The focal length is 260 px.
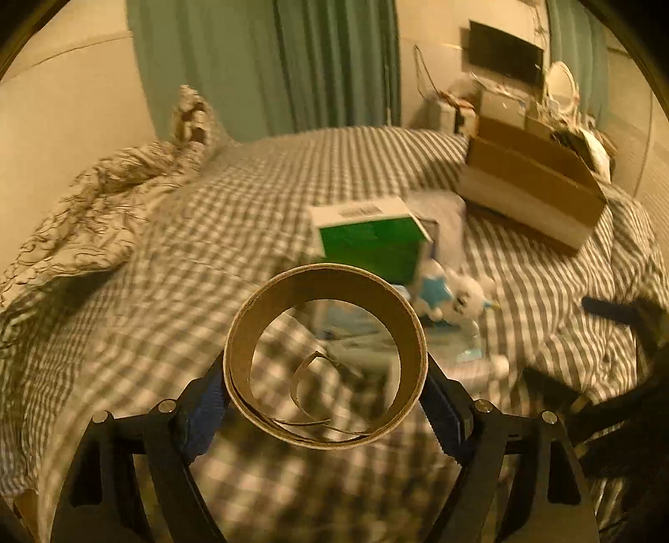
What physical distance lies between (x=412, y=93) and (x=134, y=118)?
197.7 cm

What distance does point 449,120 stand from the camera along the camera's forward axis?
1319 millimetres

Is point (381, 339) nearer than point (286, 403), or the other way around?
point (286, 403)

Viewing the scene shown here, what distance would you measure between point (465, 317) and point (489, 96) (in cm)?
191.7

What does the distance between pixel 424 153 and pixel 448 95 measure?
159.7cm

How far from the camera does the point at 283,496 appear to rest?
100 mm

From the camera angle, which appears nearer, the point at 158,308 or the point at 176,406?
the point at 176,406

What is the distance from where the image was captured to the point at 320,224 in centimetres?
21.1

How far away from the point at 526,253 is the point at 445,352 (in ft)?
0.628

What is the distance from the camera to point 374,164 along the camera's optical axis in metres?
0.414

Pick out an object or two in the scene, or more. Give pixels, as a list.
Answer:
- rumpled patterned quilt (79, 225)
- cardboard tape ring (326, 359)

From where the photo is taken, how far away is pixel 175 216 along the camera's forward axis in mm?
312

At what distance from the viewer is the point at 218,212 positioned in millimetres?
331

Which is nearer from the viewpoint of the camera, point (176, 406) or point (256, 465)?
point (176, 406)

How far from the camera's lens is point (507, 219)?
0.280 meters

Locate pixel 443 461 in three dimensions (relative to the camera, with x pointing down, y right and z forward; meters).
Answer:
(0.123, 0.083, 0.136)

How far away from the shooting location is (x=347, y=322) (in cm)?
20.1

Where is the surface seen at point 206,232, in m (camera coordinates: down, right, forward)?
(-0.068, -0.150, 0.300)
